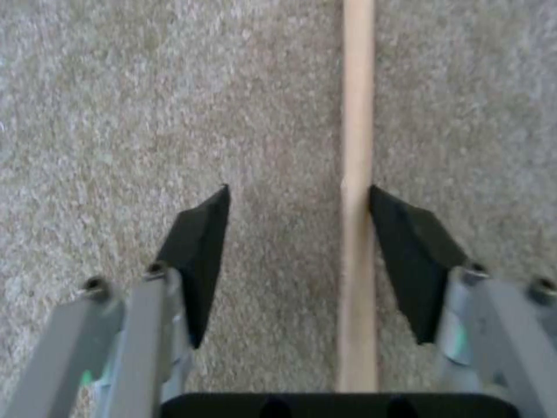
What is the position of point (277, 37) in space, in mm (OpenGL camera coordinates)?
(-1, 69, -153)

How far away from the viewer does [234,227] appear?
150 mm

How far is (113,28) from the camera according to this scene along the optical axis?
6.78 inches

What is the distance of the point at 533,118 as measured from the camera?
0.12m

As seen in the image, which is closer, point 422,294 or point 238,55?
point 422,294

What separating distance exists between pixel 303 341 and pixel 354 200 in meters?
0.06

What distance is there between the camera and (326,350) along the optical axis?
13.8 centimetres

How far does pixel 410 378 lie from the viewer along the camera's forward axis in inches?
5.13

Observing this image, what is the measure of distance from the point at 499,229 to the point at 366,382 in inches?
3.10

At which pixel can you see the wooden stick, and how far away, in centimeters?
(357, 116), 13.7 centimeters

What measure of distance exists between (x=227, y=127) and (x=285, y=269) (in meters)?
0.07

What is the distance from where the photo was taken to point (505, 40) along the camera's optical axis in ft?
0.43

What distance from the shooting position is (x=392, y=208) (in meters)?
0.11

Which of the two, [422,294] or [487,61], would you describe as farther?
[487,61]

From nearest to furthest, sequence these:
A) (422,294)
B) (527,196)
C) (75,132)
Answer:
1. (422,294)
2. (527,196)
3. (75,132)

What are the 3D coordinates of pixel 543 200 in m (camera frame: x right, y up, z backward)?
(0.116, 0.002, -0.122)

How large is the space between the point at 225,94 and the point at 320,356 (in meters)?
0.12

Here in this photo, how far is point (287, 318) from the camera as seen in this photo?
14.2 centimetres
